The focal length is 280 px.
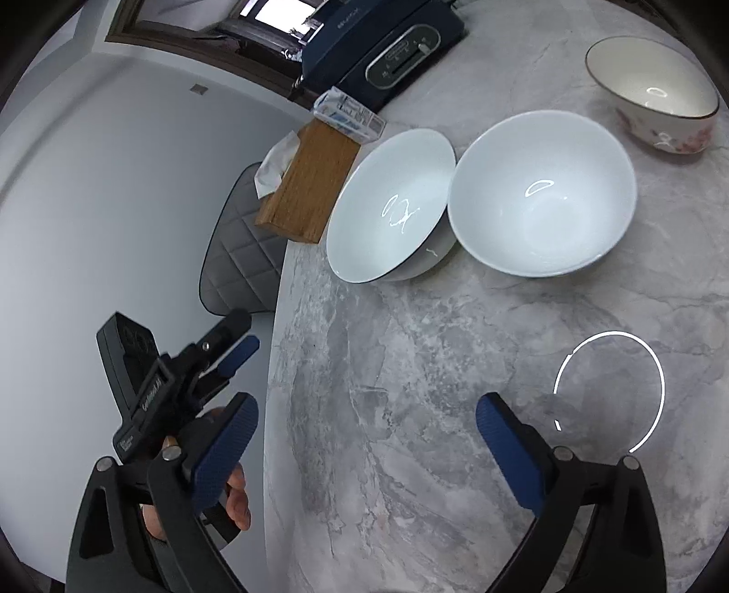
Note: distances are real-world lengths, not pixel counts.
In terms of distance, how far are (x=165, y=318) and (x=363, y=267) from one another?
2.544 feet

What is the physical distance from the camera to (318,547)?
0.857ft

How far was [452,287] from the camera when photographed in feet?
0.727

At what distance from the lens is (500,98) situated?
0.211 m

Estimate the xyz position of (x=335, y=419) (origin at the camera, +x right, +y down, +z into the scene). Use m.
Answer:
(-0.033, 0.114, 0.297)

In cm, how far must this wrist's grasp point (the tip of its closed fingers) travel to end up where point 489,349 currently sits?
10.4

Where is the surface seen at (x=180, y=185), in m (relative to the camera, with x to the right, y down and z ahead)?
(-0.695, -0.496, 0.800)

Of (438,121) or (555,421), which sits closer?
(555,421)

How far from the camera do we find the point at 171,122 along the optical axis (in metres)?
0.780

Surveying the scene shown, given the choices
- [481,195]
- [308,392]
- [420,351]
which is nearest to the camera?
[481,195]

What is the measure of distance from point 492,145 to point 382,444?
25.8cm

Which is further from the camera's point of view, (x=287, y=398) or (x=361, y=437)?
(x=287, y=398)

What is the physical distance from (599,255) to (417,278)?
0.577ft

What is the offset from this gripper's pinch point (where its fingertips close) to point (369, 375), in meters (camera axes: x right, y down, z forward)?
(0.003, 0.021, 0.144)

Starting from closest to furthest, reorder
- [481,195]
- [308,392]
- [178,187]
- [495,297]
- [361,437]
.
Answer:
[481,195]
[495,297]
[361,437]
[308,392]
[178,187]

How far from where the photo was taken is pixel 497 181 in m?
0.161

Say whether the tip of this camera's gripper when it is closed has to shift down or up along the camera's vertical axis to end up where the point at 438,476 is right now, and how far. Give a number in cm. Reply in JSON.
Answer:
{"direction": "down", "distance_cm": 8.6}

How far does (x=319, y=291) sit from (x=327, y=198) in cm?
15.9

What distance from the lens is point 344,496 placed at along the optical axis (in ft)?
0.833

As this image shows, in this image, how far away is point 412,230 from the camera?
274 millimetres

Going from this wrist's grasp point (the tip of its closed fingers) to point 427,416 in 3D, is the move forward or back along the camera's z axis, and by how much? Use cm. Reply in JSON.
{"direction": "forward", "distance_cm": 8.0}

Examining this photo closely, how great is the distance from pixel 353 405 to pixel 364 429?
3.0 centimetres

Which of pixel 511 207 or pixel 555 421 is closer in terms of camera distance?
pixel 555 421

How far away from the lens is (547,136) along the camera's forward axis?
0.123 metres

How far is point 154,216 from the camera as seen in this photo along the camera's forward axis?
2.367ft

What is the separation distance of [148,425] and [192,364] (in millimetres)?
62

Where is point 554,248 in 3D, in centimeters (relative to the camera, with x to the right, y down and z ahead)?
(12.6, -4.6, 15.1)
